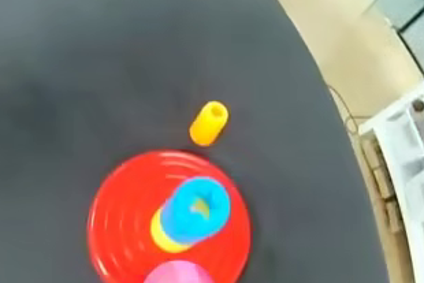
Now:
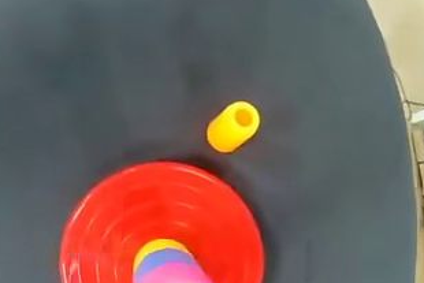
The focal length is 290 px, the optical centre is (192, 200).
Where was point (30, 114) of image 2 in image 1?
[52, 125]
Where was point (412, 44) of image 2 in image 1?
[349, 64]
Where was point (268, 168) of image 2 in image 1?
[237, 154]
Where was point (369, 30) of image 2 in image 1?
[300, 50]
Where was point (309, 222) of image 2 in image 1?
[276, 190]
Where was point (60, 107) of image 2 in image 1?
[77, 120]
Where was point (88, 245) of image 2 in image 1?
[113, 213]
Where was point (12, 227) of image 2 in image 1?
[41, 214]
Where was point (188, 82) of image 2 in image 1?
[170, 99]
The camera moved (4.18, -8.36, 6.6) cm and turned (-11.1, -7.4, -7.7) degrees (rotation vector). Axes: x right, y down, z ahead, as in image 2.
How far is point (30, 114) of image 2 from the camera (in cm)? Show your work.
Match in image 1: (52, 125)
Lens distortion: too large to triangulate
Depth by eye ≈ 22.9 cm
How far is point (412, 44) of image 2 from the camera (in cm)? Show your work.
Match in image 1: (349, 64)
Lens distortion: too large to triangulate
Depth by eye ≈ 125.3 cm
